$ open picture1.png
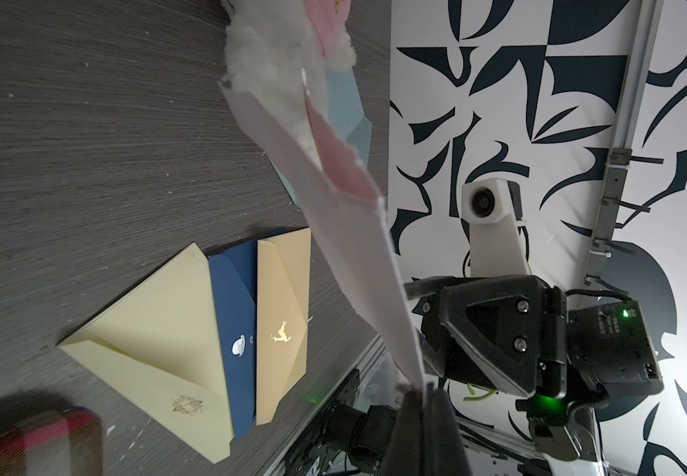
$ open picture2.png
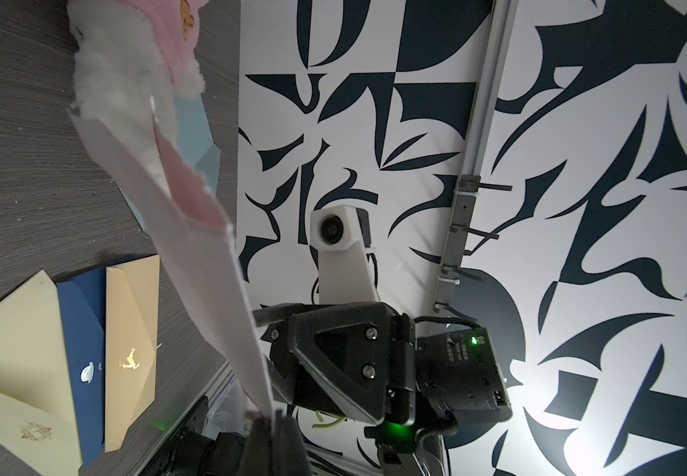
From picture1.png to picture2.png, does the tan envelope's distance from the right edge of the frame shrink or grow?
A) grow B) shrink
A)
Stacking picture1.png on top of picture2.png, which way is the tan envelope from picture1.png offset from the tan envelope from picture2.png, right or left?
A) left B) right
B)
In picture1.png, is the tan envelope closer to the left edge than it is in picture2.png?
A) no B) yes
A)
